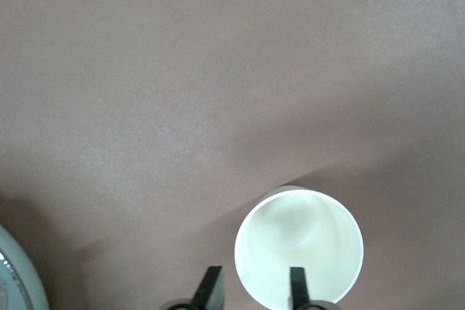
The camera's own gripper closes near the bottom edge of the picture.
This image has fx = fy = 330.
**Lateral offset direction of the cup near <299, 227> relative to the TCP: left or right?**
Right.

**Robot self-check: advance 7 centimetres in gripper direction; still short of the cup near <299, 227>? Return a boolean.**
True

